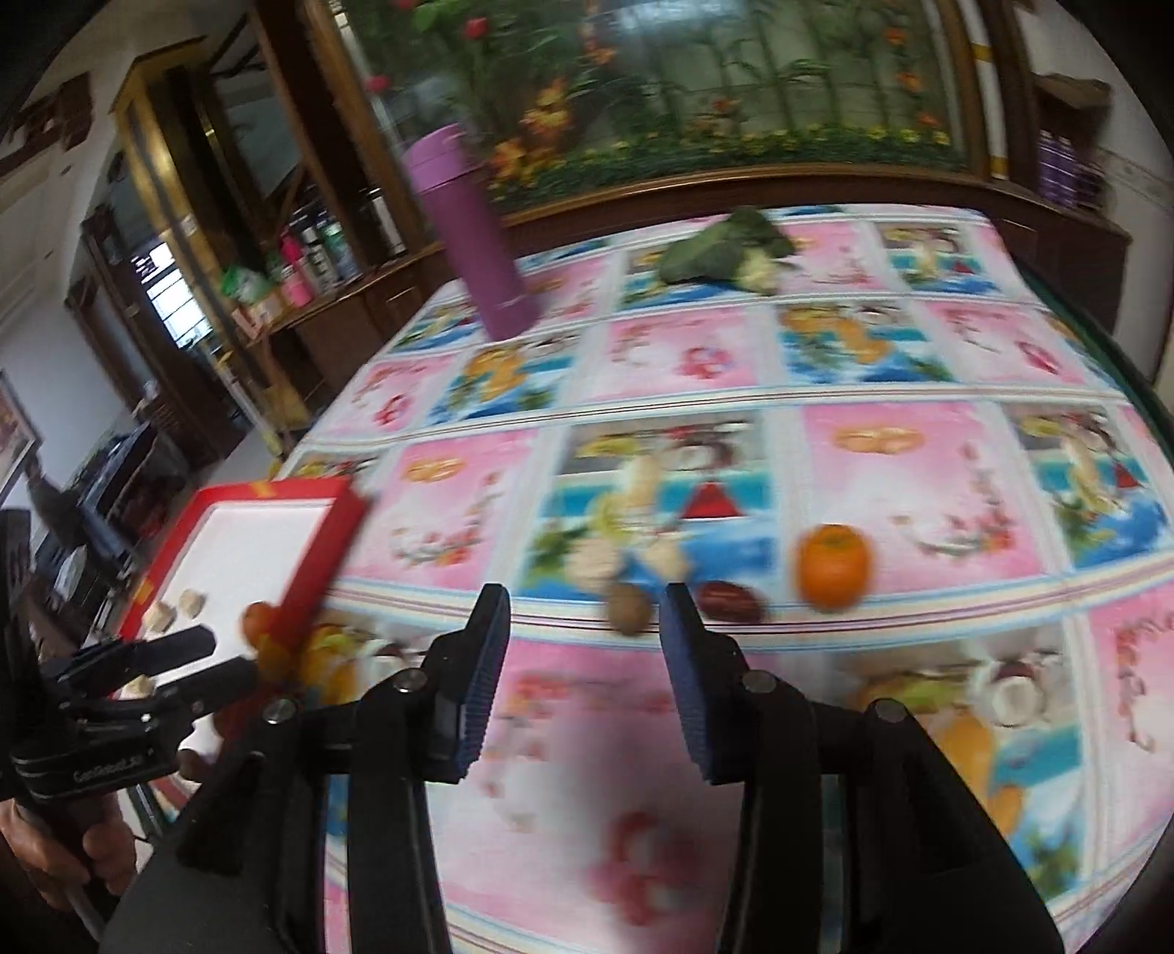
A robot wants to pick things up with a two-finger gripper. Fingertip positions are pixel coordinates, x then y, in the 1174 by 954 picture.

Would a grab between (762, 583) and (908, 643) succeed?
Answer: No

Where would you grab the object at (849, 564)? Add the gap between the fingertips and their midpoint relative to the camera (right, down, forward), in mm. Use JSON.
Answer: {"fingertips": [[771, 562], [891, 594]], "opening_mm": 56, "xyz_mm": [104, 39, 164]}

